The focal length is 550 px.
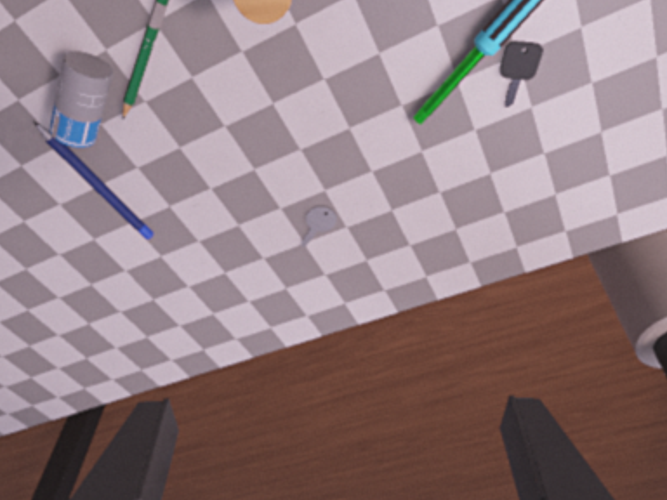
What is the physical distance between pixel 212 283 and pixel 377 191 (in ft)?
0.637

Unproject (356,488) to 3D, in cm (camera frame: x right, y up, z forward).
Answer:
(10.9, -111.4, 254.9)

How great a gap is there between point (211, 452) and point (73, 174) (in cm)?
213.9

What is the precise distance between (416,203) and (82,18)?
290 millimetres

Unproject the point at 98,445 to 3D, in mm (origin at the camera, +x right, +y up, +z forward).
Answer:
(-1011, -841, 2352)

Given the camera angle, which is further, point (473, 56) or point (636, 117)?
point (636, 117)

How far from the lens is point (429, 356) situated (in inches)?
75.62

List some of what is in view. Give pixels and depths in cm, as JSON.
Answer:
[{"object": "pencil", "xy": [155, 21], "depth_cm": 38.1}, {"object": "pen", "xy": [94, 183], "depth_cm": 46.5}, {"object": "screwdriver", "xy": [495, 35], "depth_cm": 37.2}, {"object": "battery", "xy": [80, 98], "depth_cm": 39.2}, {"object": "key", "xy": [520, 65], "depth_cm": 39.9}]

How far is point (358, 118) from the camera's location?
17.04 inches

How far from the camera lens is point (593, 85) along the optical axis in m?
0.412

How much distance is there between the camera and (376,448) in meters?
2.319

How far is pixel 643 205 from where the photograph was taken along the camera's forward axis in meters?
0.479

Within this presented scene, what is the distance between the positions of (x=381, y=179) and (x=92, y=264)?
0.292m

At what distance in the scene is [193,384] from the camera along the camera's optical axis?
2056 millimetres

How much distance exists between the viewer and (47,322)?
59.3cm

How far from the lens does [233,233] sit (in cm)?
50.9
